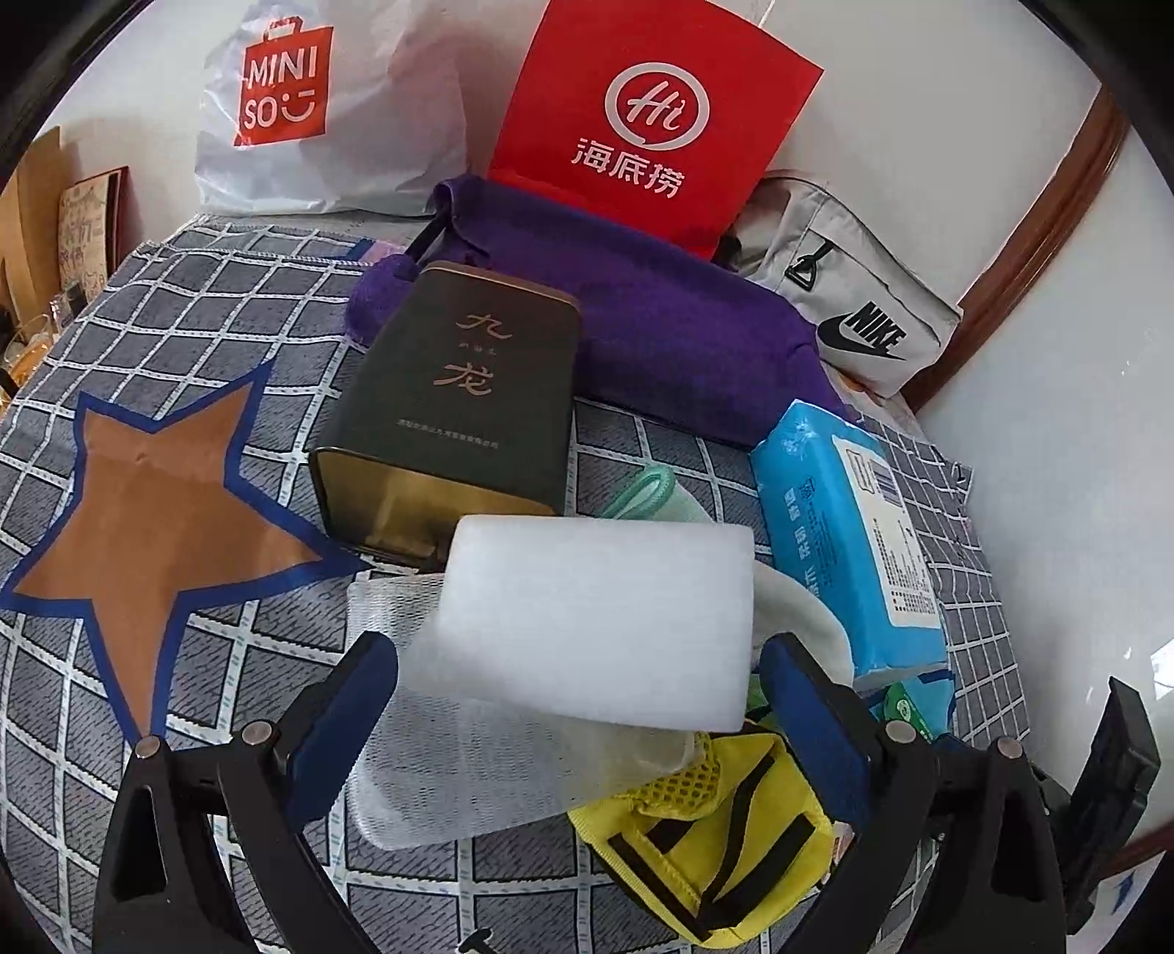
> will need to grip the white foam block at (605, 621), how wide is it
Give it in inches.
About 1.9 in, judging by the image.
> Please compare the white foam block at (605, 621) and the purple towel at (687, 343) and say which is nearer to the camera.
The white foam block is nearer.
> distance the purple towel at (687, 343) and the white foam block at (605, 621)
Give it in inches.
Close to 11.0 in.
